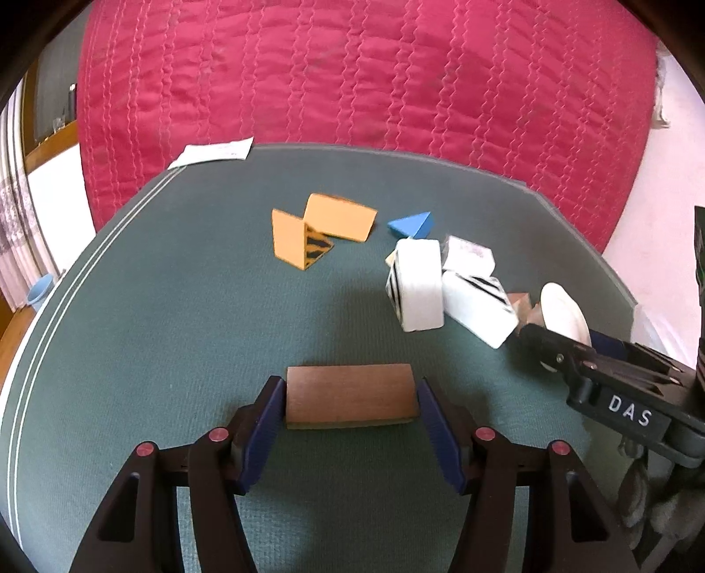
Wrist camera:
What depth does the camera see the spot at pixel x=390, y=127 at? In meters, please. roughly 0.465 meters
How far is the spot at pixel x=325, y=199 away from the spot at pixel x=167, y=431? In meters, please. roughly 0.192 meters
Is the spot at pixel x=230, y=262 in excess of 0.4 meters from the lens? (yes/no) no
